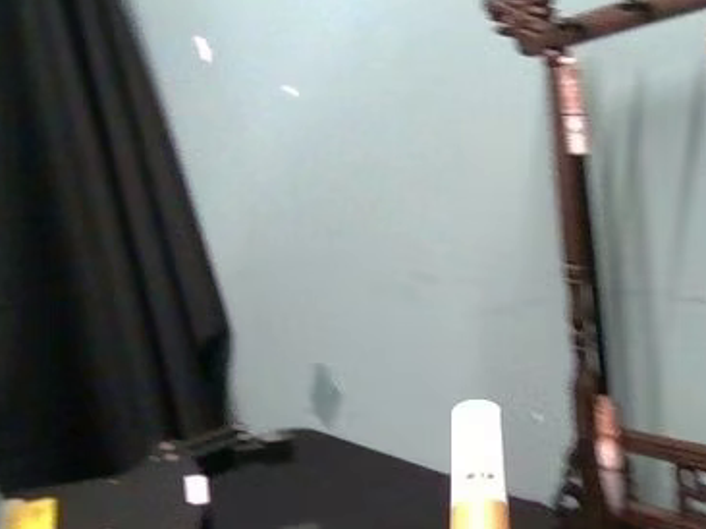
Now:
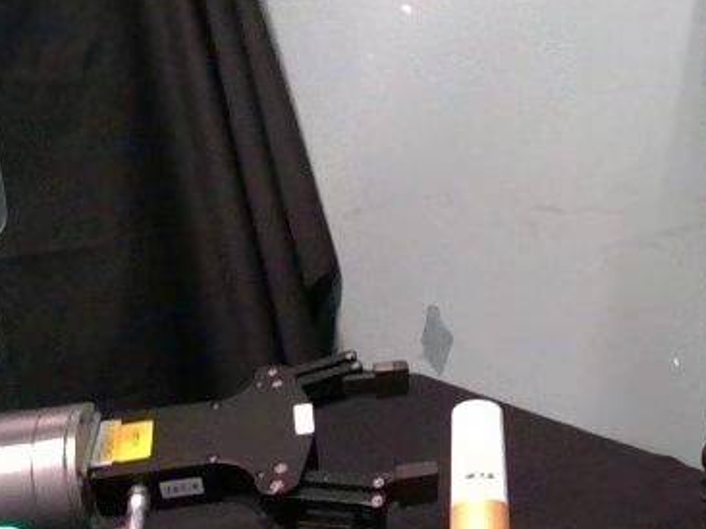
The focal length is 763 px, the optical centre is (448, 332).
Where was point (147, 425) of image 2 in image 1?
[49, 503]
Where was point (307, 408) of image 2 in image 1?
[200, 479]
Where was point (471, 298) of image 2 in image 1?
[357, 358]
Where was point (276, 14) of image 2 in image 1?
[164, 84]
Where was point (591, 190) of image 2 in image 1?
[459, 263]
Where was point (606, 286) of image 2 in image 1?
[476, 349]
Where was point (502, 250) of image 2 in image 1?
[383, 314]
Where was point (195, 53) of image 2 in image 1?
[83, 121]
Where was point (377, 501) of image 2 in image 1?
out of view
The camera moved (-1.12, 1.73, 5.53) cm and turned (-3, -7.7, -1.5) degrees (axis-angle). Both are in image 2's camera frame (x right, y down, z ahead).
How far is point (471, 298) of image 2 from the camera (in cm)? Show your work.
Same point in image 1: (357, 358)
Lens distortion: small
Without the rotation = (357, 358) rotated by (3, 7.7, 1.5) degrees = (460, 317)
Shift in y = 317 - 298 = 19 px
Pixels from centre = 317 - 332 = -15 px
Depth = (focal length * move down - pixels from centre * move ahead) / shift = (763 * 1.73 - (-15) * 5.53) / 19 = (1319.99 - (-82.95)) / 19 = 1402.94 / 19 = 73.8 cm
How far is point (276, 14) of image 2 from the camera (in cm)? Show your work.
Same point in image 1: (164, 84)
Lens distortion: small
Without the rotation = (164, 84) rotated by (3, 7.7, 1.5) degrees = (279, 44)
Shift in y = 44 - 14 = 30 px
Pixels from centre = 44 - 332 = -288 px
Depth = (focal length * move down - pixels from centre * move ahead) / shift = (763 * 1.73 - (-288) * 5.53) / 30 = (1319.99 - (-1592.64)) / 30 = 2912.63 / 30 = 97.1 cm
